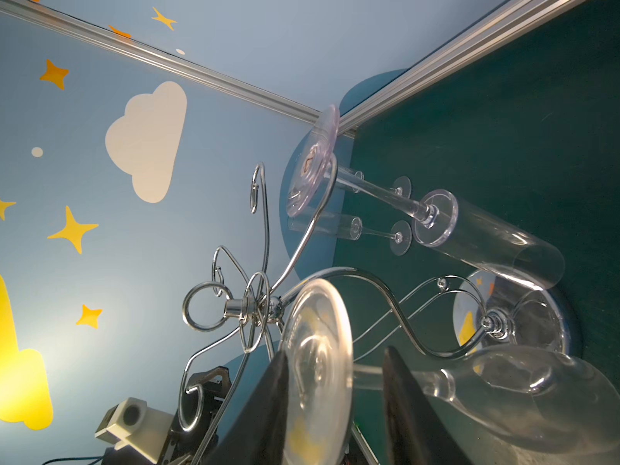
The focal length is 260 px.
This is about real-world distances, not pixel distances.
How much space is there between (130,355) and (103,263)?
243mm

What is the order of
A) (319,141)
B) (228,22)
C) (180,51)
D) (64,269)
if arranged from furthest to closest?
(64,269) > (180,51) > (228,22) > (319,141)

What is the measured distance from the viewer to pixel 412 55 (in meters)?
0.465

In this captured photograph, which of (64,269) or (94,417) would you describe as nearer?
(64,269)

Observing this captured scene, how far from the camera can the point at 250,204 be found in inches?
32.41

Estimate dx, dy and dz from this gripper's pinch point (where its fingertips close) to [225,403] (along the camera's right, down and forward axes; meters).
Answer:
(-0.134, 0.202, 0.338)

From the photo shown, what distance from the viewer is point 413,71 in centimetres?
45.8

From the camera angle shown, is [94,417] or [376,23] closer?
[376,23]

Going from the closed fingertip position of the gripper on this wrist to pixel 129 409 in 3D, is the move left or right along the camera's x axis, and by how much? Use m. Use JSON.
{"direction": "left", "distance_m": 0.236}

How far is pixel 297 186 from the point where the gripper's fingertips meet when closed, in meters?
0.107

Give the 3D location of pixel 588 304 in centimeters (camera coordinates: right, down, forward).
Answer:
(28.8, 7.0, 25.5)

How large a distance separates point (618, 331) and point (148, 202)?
900 millimetres

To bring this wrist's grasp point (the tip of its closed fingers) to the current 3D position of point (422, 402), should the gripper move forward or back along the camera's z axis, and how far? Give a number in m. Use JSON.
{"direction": "back", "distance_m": 0.027}

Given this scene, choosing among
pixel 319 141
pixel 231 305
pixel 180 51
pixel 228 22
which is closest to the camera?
pixel 319 141

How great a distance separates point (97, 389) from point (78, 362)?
85mm

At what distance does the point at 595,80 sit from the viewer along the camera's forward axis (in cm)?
26.2

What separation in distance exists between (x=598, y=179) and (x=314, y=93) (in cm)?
63.0

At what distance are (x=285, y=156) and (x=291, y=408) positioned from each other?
2.585ft

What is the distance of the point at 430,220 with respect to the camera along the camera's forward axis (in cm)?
20.2

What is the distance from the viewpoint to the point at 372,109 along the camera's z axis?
597mm

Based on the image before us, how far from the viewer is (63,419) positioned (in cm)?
74.3

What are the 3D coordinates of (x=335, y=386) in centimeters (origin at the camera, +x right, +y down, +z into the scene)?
(1.0, 5.3, 10.1)

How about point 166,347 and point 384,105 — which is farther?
point 166,347

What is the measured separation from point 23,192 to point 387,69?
87.8cm

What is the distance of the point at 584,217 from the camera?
26.3cm

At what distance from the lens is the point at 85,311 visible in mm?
728

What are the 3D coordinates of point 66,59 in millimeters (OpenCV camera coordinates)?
(-586, -394, 653)
